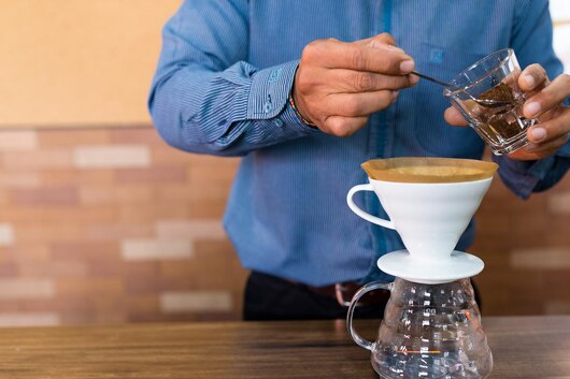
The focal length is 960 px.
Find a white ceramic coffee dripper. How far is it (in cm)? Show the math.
Position in the image: (426, 227)
Edges: (369, 178), (481, 271)
Apparent size = √((481 − 369)² + (271 − 178)²) = 146 px
Actual size ≈ 13.8 cm
Distance = focal length × actual size / apparent size = 960 × 13.8 / 146 = 90.7 cm
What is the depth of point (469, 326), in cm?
95.9
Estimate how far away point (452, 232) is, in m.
0.916
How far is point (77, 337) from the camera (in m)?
1.129
